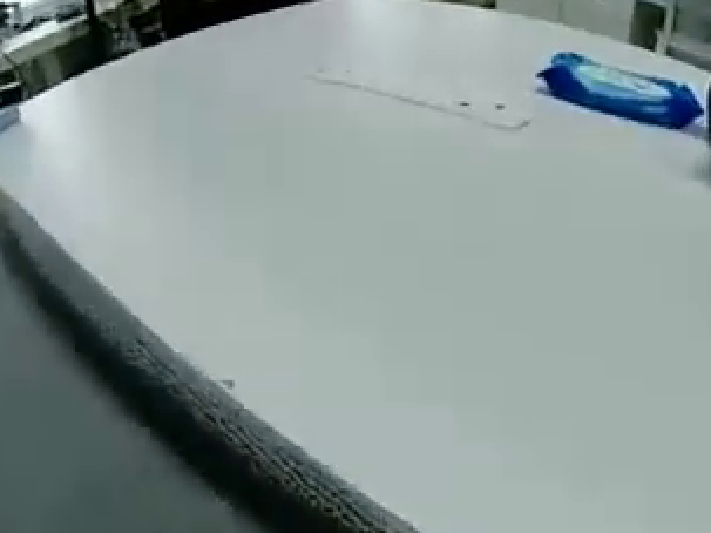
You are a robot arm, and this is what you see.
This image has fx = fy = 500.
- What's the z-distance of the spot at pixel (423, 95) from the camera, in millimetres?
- approximately 468 millimetres
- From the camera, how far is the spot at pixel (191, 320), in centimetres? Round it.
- approximately 23 centimetres
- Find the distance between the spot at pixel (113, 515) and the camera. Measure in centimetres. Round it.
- approximately 16 centimetres
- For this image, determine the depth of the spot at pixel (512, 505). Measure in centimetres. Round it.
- approximately 15 centimetres
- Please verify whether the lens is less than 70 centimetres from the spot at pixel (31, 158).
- yes
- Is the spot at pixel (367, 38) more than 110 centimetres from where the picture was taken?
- no
